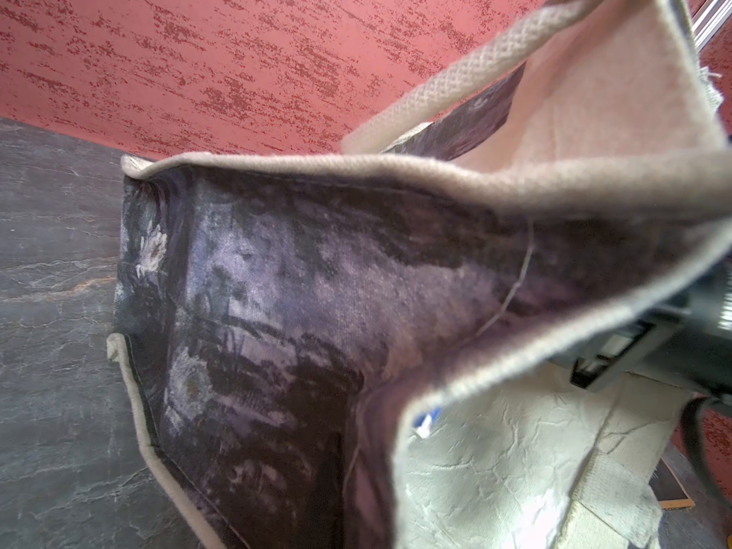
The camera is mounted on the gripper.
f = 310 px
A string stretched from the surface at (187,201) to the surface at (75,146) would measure 16.8 inches.
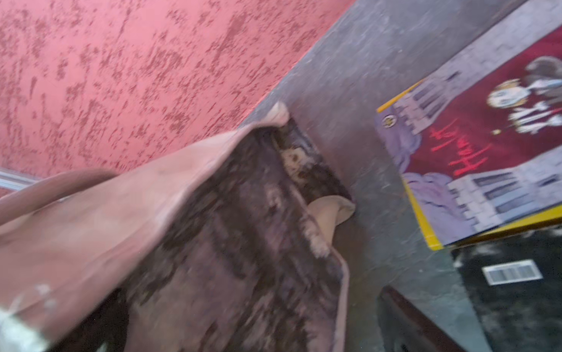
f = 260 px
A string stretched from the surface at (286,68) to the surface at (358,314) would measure 16.1 inches.
